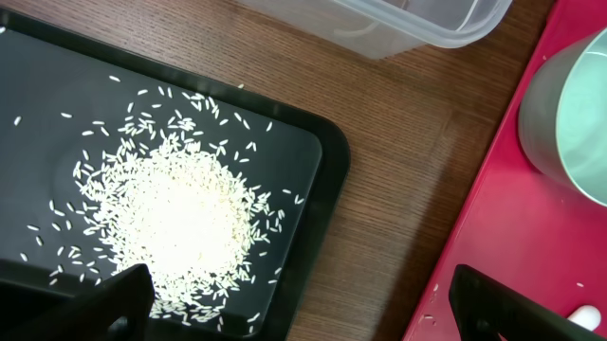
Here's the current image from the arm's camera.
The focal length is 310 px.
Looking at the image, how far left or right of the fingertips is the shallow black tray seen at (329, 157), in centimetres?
right 1.8
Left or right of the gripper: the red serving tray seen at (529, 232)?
right
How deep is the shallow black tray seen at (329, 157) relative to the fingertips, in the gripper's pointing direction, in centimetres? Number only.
12.6
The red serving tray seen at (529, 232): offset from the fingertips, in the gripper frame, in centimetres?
right 18.0, down 7.8, forward 12.6
